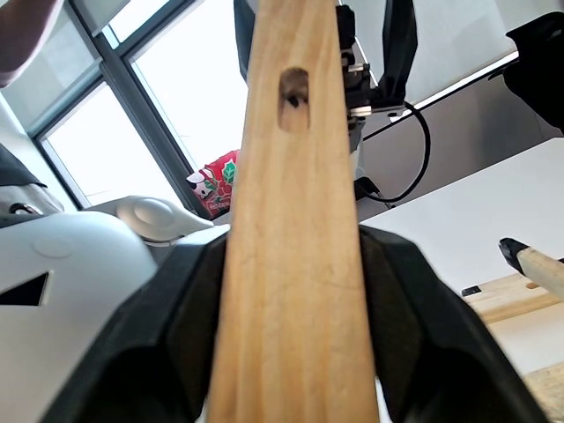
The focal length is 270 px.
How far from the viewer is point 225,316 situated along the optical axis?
0.071 metres

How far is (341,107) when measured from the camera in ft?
0.319

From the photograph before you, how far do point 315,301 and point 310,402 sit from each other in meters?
0.023

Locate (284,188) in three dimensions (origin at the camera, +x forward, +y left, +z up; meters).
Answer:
(0.086, 0.000, 0.012)

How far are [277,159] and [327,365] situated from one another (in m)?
0.063

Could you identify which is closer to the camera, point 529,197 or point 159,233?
point 159,233

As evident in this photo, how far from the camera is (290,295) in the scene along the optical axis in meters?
0.072

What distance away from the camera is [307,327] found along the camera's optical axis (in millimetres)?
68

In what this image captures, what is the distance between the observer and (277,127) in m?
0.095

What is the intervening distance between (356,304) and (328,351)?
14mm

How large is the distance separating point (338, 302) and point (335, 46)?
0.325 ft

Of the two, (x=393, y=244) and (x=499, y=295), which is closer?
(x=393, y=244)

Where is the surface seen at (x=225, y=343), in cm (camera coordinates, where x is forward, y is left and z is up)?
(6.8, 1.5, -3.0)

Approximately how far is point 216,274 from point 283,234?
0.073 feet

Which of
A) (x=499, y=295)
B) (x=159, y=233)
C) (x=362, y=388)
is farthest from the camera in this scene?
(x=499, y=295)

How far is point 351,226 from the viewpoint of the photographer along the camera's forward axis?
8.0 cm

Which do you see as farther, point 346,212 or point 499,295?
point 499,295

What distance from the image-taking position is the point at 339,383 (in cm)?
6.3

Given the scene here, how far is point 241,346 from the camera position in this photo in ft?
0.220

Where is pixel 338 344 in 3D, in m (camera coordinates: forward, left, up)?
(0.066, -0.013, -0.030)

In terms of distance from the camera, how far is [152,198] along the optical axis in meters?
0.280

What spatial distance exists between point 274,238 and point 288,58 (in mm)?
74

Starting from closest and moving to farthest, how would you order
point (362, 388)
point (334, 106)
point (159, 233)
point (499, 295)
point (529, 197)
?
point (362, 388) → point (334, 106) → point (159, 233) → point (499, 295) → point (529, 197)
